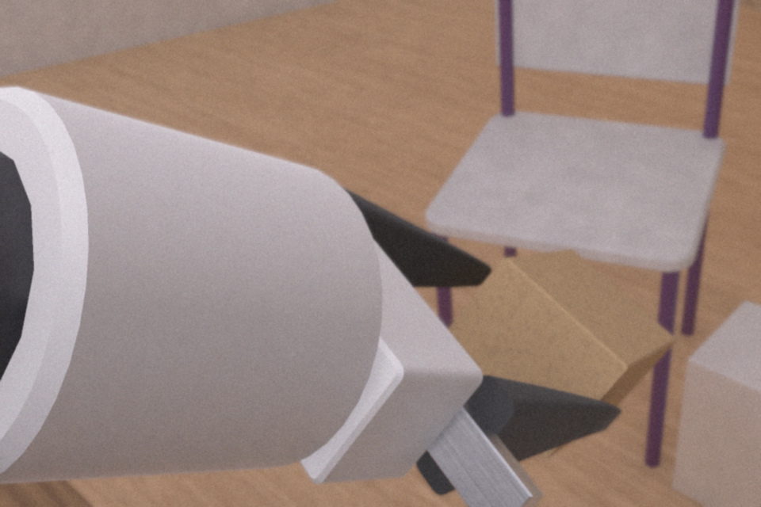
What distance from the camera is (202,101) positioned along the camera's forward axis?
3.136 m

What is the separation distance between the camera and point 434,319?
24.0 centimetres

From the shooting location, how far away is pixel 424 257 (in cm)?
31.9

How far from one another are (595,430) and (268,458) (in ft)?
0.439

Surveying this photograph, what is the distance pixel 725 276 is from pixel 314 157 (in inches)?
47.09

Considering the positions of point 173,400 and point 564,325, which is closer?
point 173,400

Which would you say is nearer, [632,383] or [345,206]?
[345,206]

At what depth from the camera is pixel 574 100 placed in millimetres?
2896

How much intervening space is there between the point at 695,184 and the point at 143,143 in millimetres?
1526

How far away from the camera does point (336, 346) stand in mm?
199

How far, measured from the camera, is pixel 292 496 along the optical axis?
1717 millimetres

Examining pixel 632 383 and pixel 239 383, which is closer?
pixel 239 383

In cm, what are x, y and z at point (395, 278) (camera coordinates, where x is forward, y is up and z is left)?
(24.7, -0.6, -0.4)

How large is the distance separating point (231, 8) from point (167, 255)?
11.989 ft

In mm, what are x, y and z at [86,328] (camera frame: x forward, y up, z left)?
(155, -12, 48)

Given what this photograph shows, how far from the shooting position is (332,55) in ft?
10.989

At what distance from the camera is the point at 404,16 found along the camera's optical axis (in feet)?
11.798

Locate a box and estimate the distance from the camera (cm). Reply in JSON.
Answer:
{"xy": [560, 329], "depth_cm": 30.2}
